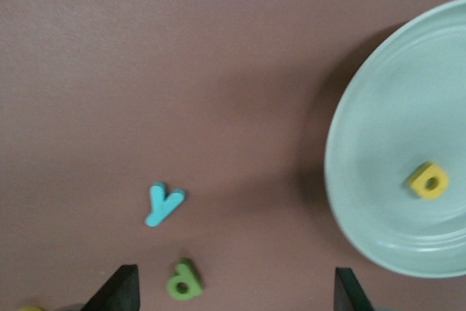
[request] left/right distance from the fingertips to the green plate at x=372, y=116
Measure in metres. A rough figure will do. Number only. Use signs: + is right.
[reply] 0.09
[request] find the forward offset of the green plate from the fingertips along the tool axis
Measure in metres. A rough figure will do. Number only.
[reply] 0.08
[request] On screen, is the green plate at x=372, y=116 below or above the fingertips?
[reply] above
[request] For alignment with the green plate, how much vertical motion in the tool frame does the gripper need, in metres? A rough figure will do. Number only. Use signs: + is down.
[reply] -0.08
